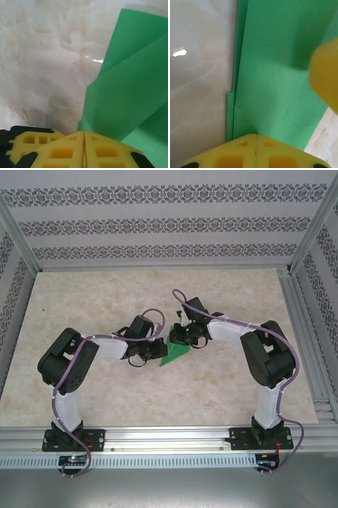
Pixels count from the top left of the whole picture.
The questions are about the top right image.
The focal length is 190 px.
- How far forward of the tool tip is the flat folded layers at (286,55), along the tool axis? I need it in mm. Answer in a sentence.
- In the gripper's forward direction, the gap from the tips to the flat folded layers at (286,55) measures 19 millimeters.
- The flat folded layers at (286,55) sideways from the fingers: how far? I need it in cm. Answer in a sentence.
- Seen from the wrist camera, the flat folded layers at (286,55) is offset from the fingertips by 1.5 centimeters right.
